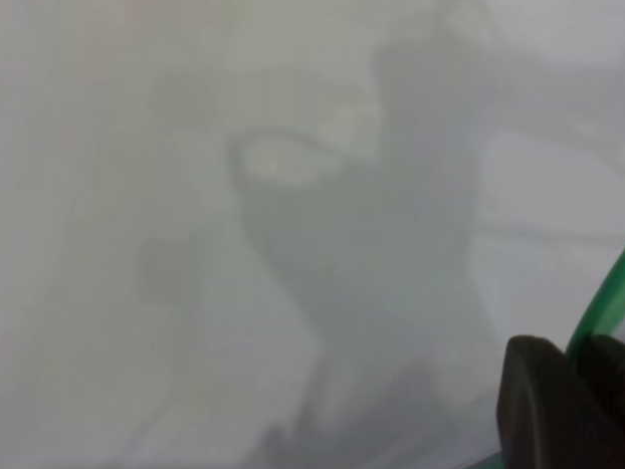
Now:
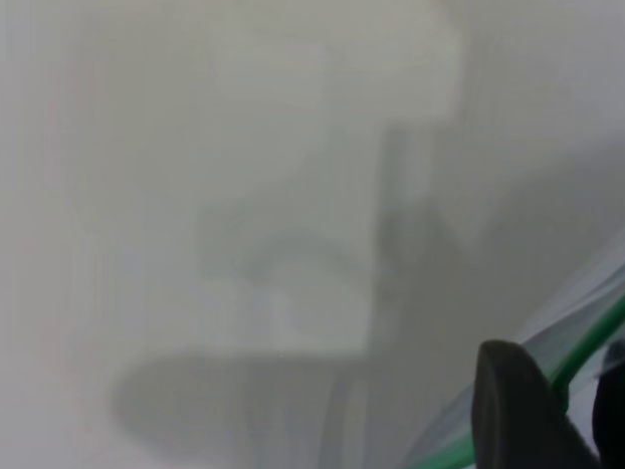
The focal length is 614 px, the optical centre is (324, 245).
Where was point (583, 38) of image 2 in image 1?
[356, 204]
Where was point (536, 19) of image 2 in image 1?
[317, 188]
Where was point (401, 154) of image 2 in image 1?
[192, 305]
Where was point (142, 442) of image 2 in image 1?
out of view
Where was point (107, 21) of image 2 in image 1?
out of view
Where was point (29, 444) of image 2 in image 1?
out of view
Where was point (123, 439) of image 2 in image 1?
out of view
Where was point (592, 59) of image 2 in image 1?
[363, 222]
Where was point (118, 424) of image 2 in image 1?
out of view
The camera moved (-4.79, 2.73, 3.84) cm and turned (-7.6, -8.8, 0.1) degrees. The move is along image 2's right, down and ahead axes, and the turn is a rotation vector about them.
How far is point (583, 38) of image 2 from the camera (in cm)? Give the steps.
Match in image 1: (356, 204)
Lens distortion: small
Without the rotation = (356, 204) rotated by (7.6, 8.8, -0.1) degrees = (454, 119)
Shift in x = 454 − 583 = -129 px
Pixels from centre = 454 − 324 = 130 px
Depth = (focal length × move right − pixels from centre × move ahead) ÷ shift = (614 × (-4.79) − 130 × 3.84) ÷ (-129) = (-2941.06 − 499.2) ÷ (-129) = -3440.26 ÷ (-129) = 26.7 cm
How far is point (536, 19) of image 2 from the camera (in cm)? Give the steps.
Match in image 1: (317, 188)
Lens distortion: small
Without the rotation = (317, 188) rotated by (7.6, 8.8, -0.1) degrees = (413, 103)
Shift in x = 413 − 536 = -123 px
Pixels from centre = 413 − 324 = 89 px
Depth = (focal length × move right − pixels from centre × move ahead) ÷ shift = (614 × (-4.79) − 89 × 3.84) ÷ (-123) = (-2941.06 − 341.76) ÷ (-123) = -3282.82 ÷ (-123) = 26.7 cm
